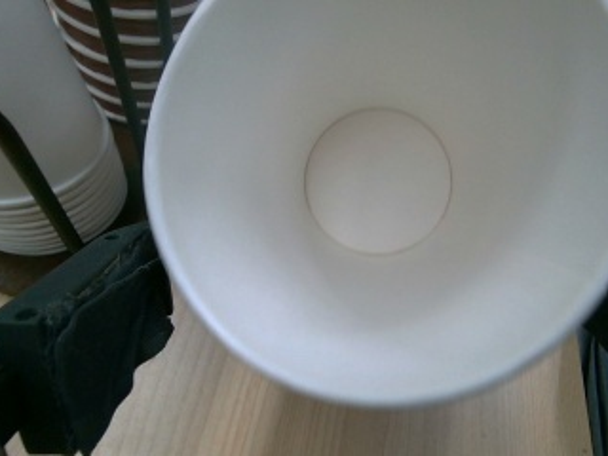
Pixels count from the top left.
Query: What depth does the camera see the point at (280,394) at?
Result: 0.203 meters
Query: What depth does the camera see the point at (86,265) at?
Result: 0.074 meters
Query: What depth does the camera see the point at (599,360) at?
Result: 0.223 meters
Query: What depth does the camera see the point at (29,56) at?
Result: 0.145 meters
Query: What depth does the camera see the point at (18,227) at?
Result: 0.187 meters
